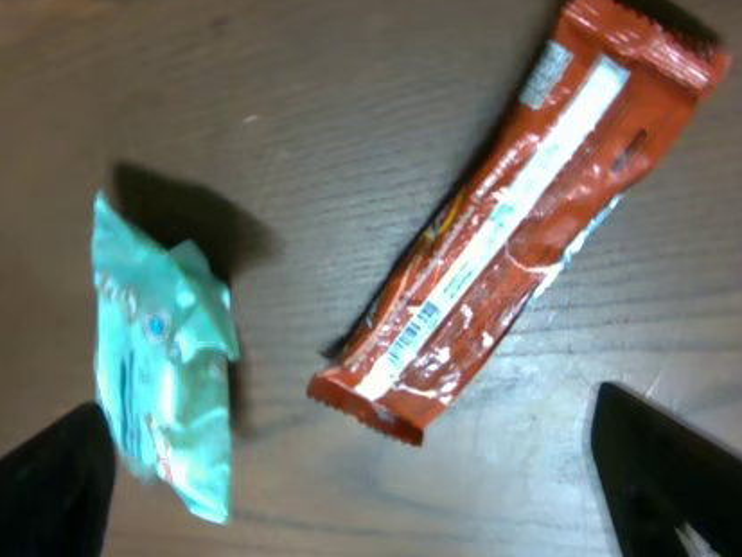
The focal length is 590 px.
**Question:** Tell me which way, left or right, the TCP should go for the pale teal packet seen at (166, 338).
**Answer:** left

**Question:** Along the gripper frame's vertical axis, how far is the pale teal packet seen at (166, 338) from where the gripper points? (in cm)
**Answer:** down: 5.0

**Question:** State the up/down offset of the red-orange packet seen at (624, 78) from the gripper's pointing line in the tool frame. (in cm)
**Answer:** up: 4.1

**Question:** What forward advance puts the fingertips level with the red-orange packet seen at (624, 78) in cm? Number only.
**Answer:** 10.4

